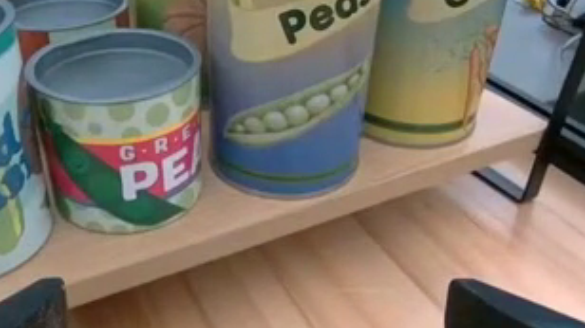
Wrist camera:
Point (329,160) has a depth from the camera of 25.7 centimeters.
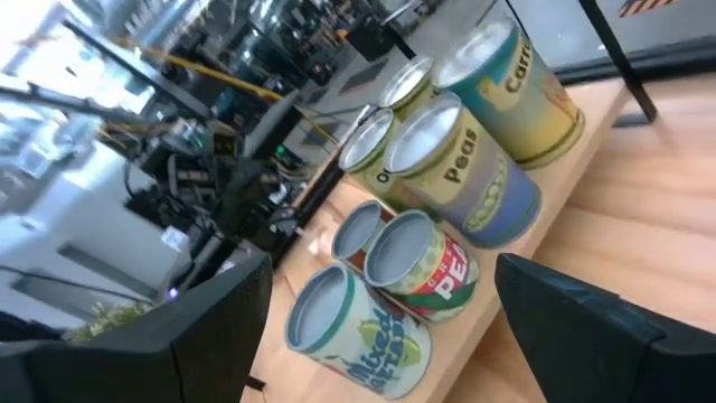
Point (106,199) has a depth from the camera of 434.8 centimeters.
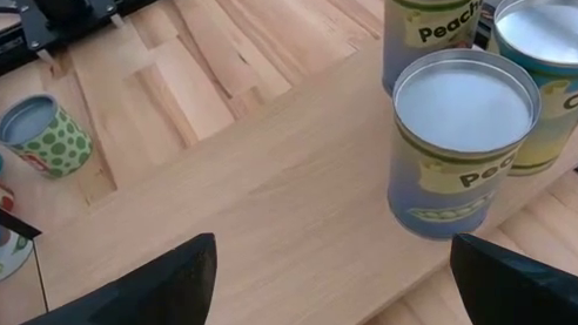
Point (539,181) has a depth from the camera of 25.5 centimeters.
